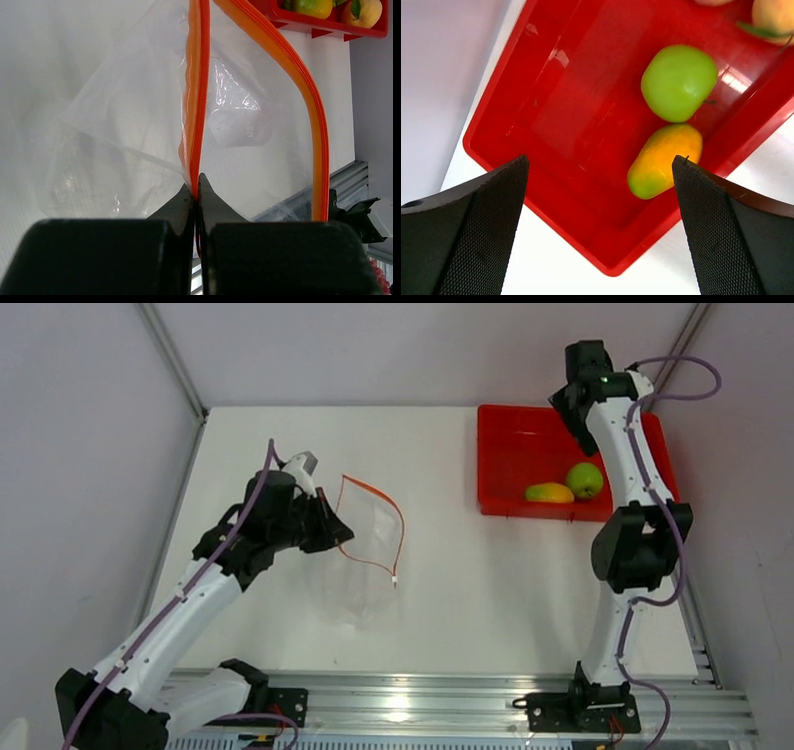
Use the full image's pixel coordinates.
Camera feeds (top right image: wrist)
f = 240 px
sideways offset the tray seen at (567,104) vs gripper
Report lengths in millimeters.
47 millimeters left
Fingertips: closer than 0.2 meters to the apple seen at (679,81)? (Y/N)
Y
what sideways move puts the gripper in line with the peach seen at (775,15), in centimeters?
15.7 centimeters right
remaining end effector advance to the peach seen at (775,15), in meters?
0.144 meters
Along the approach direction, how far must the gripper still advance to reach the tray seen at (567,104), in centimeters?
19.3 centimeters
